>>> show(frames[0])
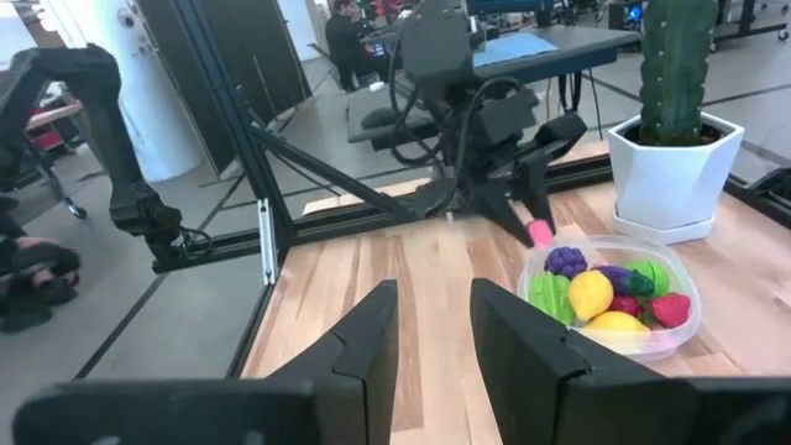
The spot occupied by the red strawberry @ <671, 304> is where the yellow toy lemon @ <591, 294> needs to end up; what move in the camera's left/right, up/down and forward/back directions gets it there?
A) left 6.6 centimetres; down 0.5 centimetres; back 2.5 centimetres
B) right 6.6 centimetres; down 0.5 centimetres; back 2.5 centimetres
B)
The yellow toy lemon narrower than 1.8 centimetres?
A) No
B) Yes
A)
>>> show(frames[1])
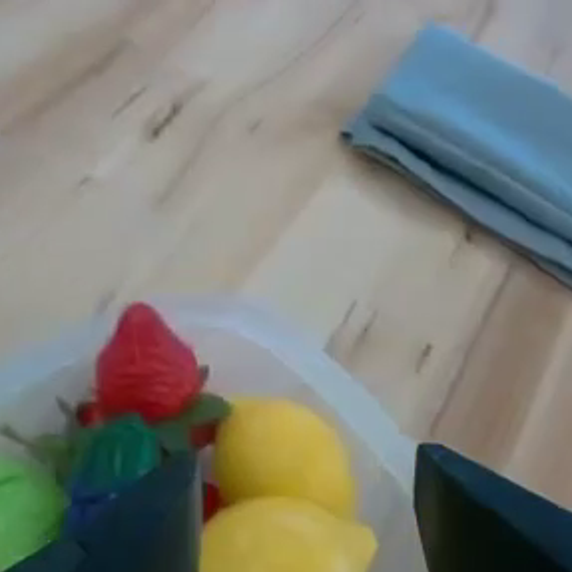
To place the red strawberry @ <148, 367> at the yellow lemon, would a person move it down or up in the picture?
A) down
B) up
A)
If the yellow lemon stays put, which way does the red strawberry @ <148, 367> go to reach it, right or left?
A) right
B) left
A)
